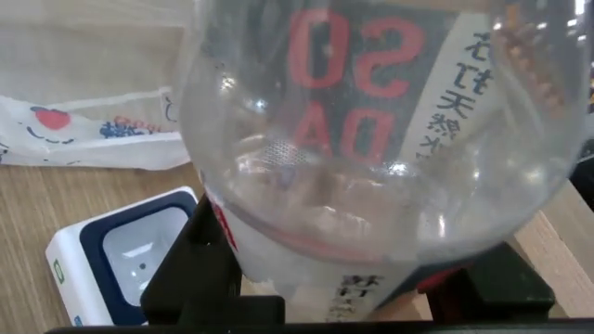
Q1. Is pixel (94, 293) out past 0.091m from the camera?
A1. yes

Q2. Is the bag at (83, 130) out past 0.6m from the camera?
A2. no

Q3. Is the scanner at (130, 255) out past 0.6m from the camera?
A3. no

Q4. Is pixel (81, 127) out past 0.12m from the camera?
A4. yes

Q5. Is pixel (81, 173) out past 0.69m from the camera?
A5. no

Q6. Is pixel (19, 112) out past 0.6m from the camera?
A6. no

